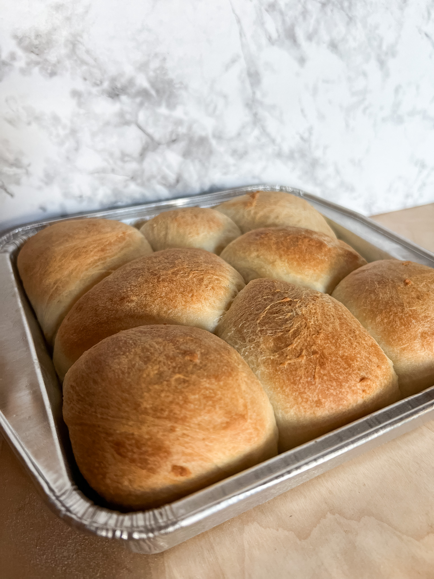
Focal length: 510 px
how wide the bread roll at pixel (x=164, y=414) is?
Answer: 0.078 metres.
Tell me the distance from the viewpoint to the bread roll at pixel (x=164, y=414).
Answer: 0.186 metres.
